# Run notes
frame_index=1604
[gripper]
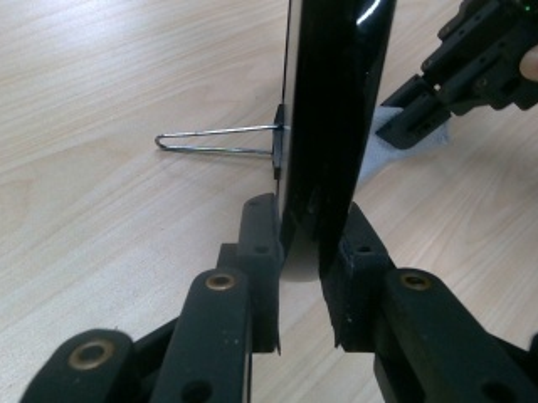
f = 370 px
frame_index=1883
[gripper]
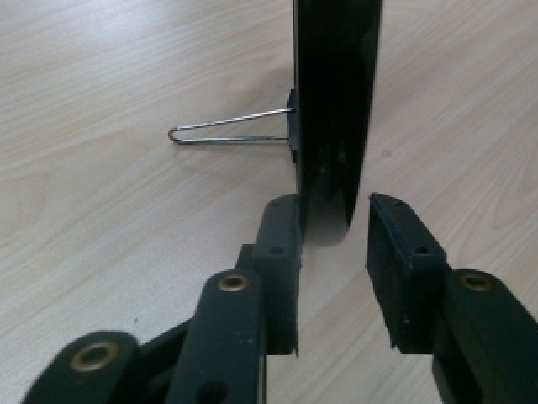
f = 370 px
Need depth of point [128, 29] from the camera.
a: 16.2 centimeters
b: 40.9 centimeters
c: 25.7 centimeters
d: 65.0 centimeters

c

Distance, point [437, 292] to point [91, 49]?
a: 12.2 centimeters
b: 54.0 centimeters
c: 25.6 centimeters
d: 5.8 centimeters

c

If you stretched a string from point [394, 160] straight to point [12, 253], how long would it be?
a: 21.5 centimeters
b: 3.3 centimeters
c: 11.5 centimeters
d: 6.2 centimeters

a

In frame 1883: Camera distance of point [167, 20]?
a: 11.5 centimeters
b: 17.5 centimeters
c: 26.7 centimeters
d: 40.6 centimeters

c

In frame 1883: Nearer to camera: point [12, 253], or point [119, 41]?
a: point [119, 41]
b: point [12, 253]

b

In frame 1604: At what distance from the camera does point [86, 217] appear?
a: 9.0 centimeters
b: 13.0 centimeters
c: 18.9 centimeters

c

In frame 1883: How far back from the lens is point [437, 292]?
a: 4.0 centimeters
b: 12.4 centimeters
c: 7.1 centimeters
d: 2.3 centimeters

c

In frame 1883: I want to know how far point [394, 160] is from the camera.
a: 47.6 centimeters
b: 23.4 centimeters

b

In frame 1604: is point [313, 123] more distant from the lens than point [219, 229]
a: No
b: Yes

a

